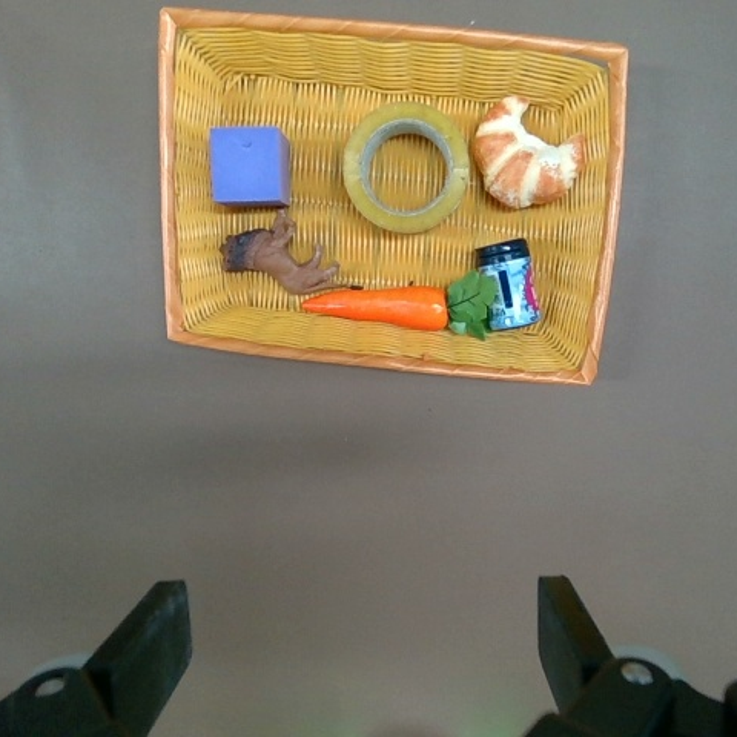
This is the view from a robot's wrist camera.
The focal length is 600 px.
Prompt: From the gripper's perspective, how far above or below its aim is the tape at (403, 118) in mm?
Response: 236 millimetres up.

Prompt: What's the horizontal offset of the tape from the tool tip in this view in mm?
Response: 13 millimetres to the right.

Prompt: How far ahead of the fingertips is the tape, measured along the gripper's pointing direction in mm?
Response: 379 millimetres.

